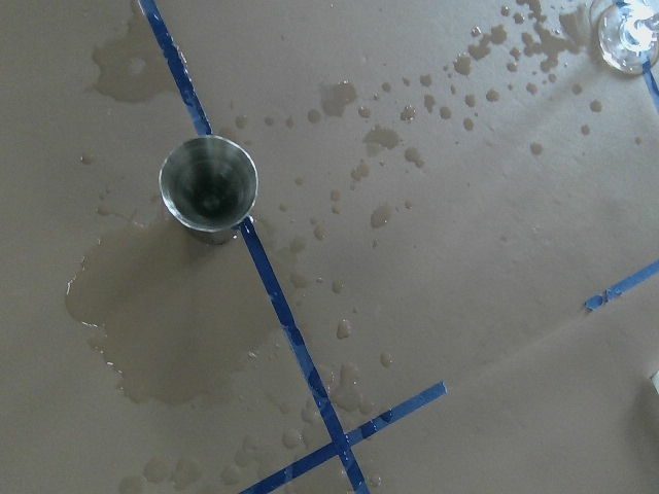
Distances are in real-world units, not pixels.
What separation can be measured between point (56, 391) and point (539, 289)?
14.71 inches

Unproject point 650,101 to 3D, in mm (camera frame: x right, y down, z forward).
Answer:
(298, -138, 443)

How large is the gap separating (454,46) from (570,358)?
0.281m

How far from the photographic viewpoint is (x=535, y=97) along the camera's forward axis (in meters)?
0.416

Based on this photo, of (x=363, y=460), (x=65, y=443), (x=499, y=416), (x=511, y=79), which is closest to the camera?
(x=65, y=443)

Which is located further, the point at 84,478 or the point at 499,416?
the point at 499,416

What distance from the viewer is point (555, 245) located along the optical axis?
1.342ft

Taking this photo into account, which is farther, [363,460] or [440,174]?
[440,174]

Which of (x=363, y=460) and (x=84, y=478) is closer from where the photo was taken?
(x=84, y=478)

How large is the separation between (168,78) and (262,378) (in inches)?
9.04

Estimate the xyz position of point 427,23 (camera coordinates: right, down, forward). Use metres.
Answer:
(0.081, -0.189, 0.398)

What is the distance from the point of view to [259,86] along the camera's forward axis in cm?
36.4

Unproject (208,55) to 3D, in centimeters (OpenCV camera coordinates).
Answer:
(-9.1, -14.6, 35.8)

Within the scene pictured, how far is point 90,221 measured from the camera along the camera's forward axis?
33.2 centimetres

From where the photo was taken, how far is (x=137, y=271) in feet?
1.103

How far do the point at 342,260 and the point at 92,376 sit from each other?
7.60 inches

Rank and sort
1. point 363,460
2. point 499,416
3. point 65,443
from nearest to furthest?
point 65,443 → point 363,460 → point 499,416

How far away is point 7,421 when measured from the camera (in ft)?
1.025

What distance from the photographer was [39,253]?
32.4 cm

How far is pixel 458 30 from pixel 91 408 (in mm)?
407

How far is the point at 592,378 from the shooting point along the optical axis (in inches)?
16.04

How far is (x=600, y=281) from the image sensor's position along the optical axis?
41.6cm

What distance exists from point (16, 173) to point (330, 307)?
0.237 m
